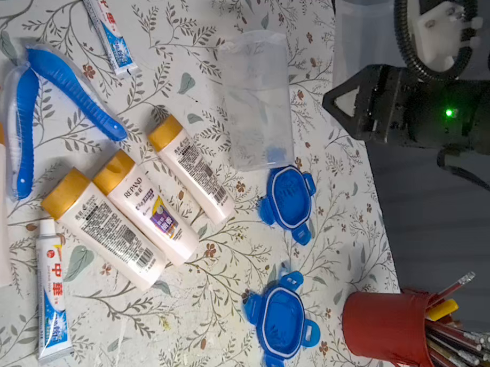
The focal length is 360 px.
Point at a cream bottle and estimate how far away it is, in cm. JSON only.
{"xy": [124, 183], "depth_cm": 32.4}
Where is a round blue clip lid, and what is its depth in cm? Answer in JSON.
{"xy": [284, 208], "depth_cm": 48.6}
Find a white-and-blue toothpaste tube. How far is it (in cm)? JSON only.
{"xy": [53, 345], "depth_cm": 28.3}
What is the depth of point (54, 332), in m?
0.28
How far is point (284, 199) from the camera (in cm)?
49.1
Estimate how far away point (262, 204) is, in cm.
46.0
